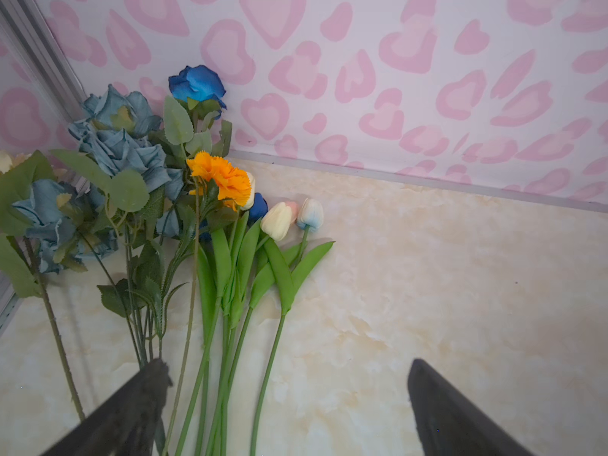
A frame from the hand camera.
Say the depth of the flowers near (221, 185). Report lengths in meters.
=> It's roughly 0.262 m from the lens.
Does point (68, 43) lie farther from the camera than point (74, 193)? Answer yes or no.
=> yes
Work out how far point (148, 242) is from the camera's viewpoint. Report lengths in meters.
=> 0.259 m.
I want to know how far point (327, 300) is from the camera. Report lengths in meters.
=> It's 0.314 m away.
